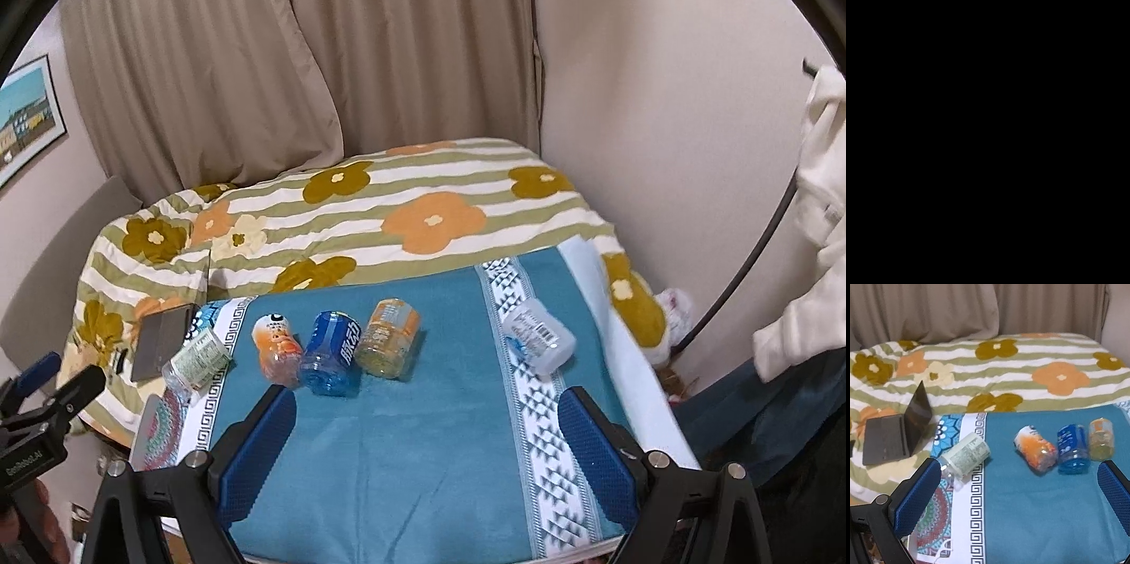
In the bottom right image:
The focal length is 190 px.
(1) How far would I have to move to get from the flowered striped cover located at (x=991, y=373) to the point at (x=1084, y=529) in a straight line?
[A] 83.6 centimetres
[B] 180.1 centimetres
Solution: A
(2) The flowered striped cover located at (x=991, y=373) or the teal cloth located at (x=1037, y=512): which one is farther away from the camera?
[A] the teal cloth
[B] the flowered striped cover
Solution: B
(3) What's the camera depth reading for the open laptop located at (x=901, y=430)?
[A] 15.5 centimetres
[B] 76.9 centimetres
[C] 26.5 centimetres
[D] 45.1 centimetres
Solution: B
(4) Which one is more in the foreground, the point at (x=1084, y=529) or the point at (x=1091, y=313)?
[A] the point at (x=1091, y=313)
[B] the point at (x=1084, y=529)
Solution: B
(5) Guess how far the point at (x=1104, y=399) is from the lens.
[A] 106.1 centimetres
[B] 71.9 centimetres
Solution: B
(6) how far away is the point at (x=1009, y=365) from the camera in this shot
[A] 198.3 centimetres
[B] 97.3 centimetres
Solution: B
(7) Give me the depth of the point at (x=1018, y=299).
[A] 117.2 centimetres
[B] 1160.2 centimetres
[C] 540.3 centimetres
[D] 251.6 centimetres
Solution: A
